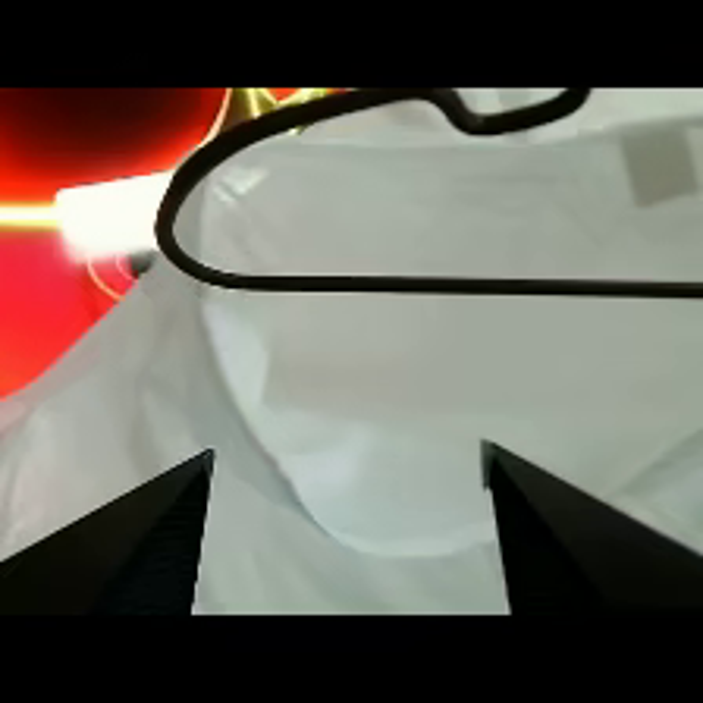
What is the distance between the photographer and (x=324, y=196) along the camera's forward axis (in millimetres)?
421

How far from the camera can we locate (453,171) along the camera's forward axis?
448 mm

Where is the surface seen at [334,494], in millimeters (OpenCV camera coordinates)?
(3, 67, 388)

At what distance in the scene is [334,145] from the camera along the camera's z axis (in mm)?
427

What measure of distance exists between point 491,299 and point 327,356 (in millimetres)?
107

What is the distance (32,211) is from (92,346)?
0.07 metres

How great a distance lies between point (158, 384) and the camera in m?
0.37

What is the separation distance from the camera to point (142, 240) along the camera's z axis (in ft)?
1.28

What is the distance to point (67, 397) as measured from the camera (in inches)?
14.17

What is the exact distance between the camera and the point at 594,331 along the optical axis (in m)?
0.46

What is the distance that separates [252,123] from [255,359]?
0.13m

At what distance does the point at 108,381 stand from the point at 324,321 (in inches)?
4.64

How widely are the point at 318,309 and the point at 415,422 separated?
0.266 ft

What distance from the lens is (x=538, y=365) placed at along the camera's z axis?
1.444ft

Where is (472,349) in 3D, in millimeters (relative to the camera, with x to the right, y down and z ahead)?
(83, -8, 433)

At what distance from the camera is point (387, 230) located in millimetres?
428

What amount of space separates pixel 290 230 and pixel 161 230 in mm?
69

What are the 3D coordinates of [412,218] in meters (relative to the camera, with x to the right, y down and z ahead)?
(0.049, -0.084, 0.435)
